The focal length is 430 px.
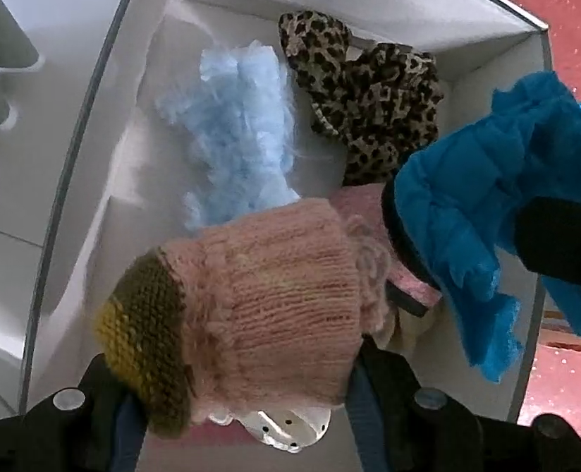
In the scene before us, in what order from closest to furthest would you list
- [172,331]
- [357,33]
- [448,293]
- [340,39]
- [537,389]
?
[172,331], [448,293], [340,39], [357,33], [537,389]

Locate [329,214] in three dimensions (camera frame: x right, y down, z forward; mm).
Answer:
(9, -5, 102)

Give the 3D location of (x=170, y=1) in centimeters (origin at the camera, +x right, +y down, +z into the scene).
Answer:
(-6.9, -13.8, 22.3)

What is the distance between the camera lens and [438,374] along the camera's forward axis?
0.23 metres

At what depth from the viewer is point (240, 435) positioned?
0.21 metres

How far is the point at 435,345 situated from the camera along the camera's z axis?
0.782ft

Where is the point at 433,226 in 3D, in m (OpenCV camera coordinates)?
(0.036, -0.002, 0.104)

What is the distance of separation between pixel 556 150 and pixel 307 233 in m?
0.06

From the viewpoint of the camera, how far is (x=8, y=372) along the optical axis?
2.165 feet

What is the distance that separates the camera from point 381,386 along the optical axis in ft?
0.28

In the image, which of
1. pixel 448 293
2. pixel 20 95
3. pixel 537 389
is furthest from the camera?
pixel 20 95

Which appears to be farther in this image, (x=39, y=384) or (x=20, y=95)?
(x=20, y=95)

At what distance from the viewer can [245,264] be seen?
93mm

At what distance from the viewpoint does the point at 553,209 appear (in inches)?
3.46

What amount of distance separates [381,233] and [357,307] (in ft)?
0.33

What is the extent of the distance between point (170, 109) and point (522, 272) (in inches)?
7.43

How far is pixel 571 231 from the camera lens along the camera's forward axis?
81 mm

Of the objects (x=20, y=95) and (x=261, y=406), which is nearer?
(x=261, y=406)

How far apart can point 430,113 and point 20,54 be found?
0.74m

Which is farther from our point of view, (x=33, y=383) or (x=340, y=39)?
(x=340, y=39)

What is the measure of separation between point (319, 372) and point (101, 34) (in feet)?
2.74

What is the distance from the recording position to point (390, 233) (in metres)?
0.19

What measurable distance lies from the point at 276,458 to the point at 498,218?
0.637 ft
